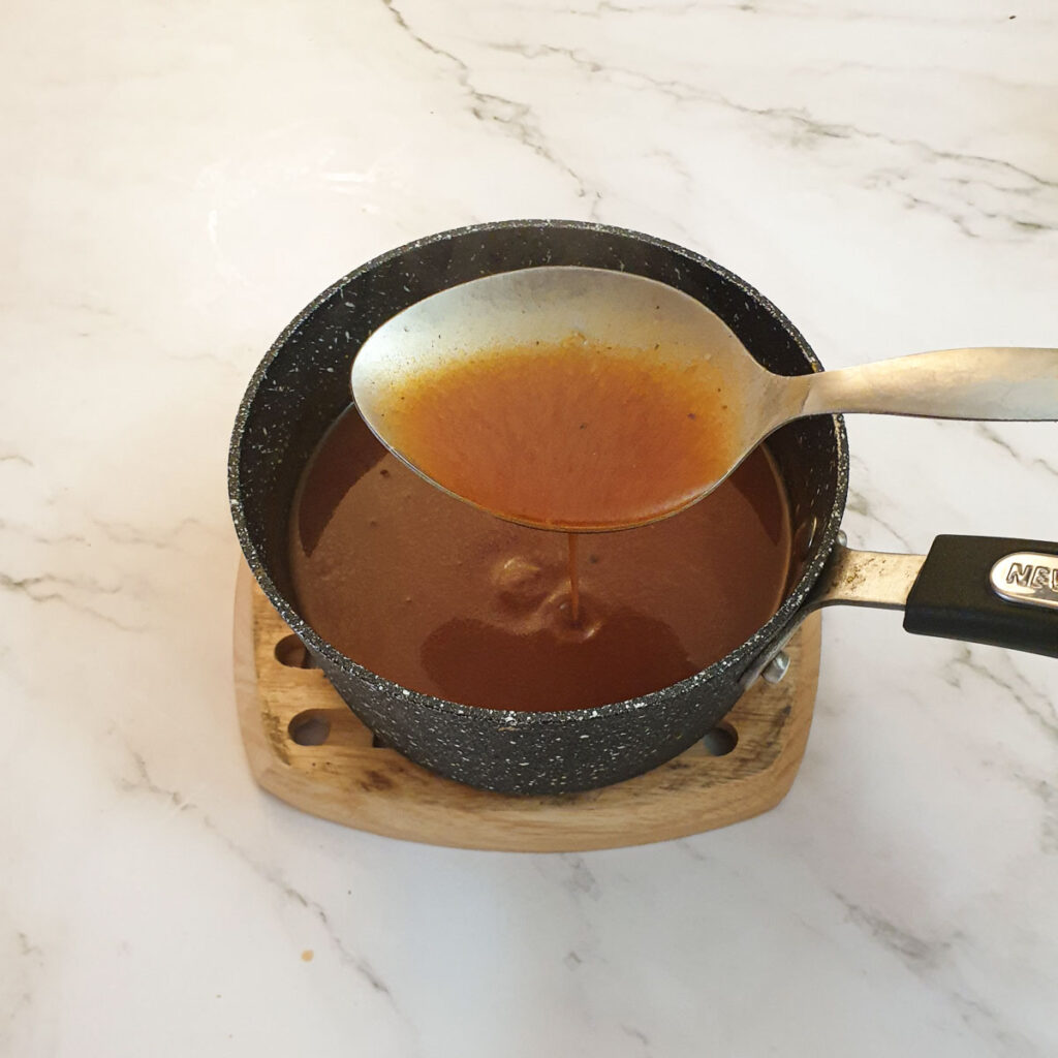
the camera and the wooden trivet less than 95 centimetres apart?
yes

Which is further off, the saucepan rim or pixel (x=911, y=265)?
Seen from the camera, of the saucepan rim and pixel (x=911, y=265) the further one is pixel (x=911, y=265).

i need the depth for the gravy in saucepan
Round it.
The gravy in saucepan lies at roughly 50 centimetres from the camera.

